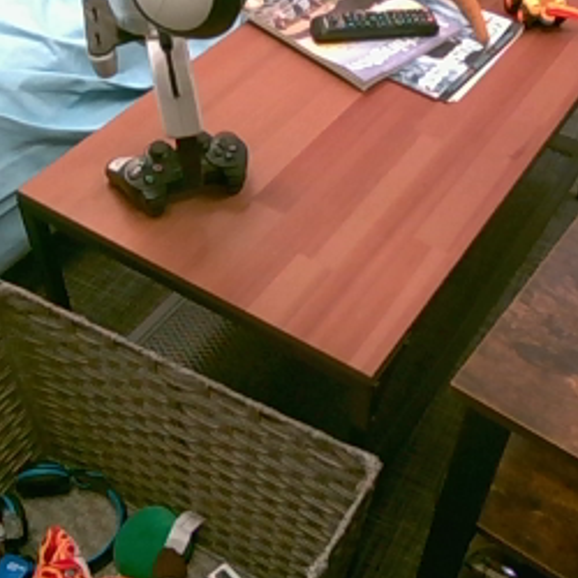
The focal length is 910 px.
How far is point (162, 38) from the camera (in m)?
0.795
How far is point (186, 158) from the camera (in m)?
0.917
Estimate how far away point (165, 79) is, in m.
0.800
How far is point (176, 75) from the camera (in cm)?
80.0
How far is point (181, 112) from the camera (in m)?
0.821
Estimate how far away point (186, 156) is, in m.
0.914
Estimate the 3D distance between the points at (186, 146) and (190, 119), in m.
0.079
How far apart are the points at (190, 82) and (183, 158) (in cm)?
12.6
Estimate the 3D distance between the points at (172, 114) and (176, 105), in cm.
1.0
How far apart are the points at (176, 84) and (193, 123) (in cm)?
4.7
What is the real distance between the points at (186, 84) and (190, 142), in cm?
10.2
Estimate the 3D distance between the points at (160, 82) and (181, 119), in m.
0.040
